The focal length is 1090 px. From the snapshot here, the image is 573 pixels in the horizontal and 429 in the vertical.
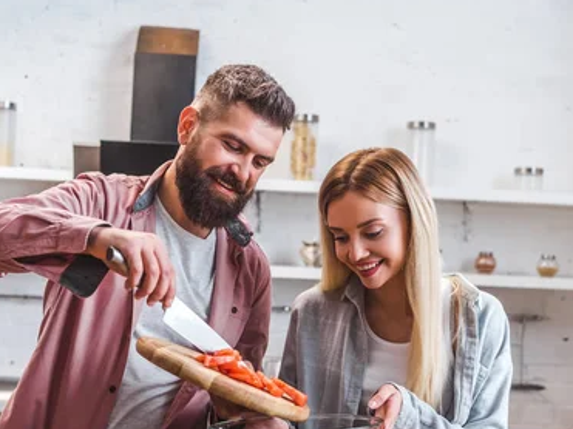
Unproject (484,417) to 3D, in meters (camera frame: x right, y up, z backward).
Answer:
(0.45, -0.46, -2.49)

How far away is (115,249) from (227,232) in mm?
636

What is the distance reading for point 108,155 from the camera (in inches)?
168

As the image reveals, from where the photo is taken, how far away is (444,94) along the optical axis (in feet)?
16.7

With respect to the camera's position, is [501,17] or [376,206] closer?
[376,206]

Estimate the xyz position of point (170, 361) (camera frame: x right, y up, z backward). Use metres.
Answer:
(-0.23, -0.29, -2.15)

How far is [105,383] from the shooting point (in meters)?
2.47

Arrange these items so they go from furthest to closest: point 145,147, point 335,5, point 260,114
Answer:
point 335,5
point 145,147
point 260,114

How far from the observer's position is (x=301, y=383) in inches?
105

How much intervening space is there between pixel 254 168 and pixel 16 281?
2.61 m

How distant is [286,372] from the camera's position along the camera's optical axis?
2728 mm

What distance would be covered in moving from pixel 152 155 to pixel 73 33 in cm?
98

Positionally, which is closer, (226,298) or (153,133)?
(226,298)

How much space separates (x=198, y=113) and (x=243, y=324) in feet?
1.74

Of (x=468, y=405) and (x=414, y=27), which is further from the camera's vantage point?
(x=414, y=27)

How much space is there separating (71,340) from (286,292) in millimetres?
2563

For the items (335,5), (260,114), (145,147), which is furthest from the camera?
(335,5)

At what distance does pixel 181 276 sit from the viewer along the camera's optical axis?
264cm

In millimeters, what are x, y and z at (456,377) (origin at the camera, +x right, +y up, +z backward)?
(390, -374, -2502)

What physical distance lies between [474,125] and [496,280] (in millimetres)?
792

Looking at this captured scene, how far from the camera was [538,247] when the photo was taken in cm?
510

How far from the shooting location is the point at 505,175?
5.08 meters

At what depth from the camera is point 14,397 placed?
251 cm
